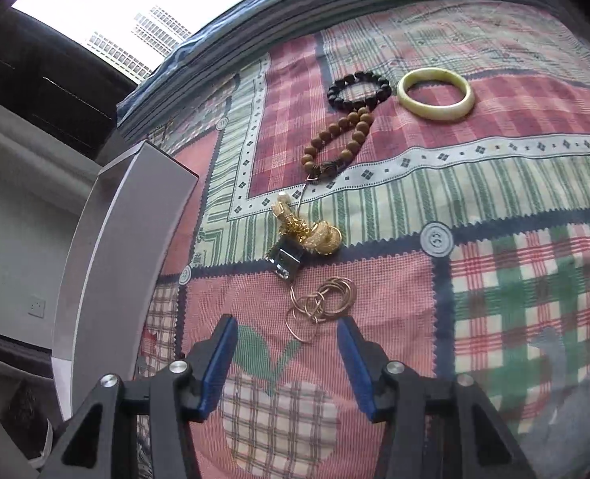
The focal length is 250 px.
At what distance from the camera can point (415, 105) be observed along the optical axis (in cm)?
17.3

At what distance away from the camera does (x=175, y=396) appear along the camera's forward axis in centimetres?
5.7

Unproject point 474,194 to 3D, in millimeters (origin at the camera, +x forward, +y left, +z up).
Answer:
(134, -123, 33)

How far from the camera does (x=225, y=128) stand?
1.110 ft

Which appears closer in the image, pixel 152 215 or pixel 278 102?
pixel 152 215

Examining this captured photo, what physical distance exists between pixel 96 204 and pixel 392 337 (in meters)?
0.593

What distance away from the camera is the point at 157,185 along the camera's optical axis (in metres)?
0.273

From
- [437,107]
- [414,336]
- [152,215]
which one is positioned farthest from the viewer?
[152,215]

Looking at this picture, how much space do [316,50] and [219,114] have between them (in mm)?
194

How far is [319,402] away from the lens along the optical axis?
138mm

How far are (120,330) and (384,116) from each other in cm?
38.6

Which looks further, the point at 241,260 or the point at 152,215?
the point at 152,215

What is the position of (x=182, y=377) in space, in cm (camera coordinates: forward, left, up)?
(6.6, 3.7, -4.6)

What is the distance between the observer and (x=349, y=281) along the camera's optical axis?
162 millimetres

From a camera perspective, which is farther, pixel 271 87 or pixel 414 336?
pixel 271 87

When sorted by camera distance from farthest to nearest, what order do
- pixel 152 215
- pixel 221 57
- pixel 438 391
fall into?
pixel 221 57
pixel 152 215
pixel 438 391

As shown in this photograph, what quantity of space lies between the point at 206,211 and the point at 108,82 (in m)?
0.719

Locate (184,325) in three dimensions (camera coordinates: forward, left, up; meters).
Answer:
(0.231, 0.118, -0.091)

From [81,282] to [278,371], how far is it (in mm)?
531

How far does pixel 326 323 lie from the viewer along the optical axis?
160 mm

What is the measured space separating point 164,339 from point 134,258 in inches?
4.19

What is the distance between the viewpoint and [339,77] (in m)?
0.255

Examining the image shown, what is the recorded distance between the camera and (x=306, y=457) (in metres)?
0.122
